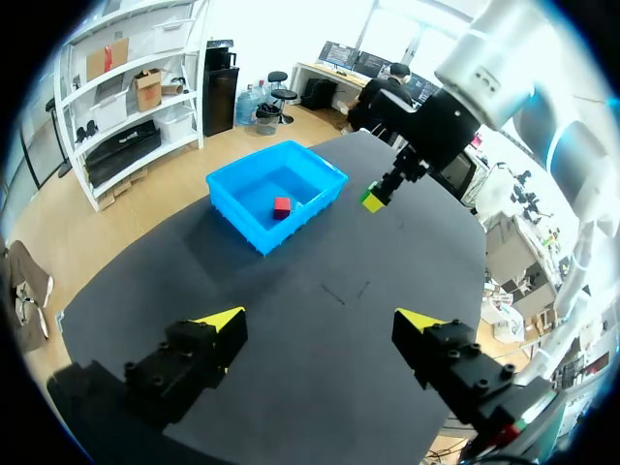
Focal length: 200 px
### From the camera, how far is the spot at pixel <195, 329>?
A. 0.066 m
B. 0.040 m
A

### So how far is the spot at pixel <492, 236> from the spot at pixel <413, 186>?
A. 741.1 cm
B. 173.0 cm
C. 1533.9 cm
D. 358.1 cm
B

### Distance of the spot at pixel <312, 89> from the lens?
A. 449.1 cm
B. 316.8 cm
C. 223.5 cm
C

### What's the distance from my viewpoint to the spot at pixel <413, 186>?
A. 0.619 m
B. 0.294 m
A

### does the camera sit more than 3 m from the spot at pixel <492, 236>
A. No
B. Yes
A

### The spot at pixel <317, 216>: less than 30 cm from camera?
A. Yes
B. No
B

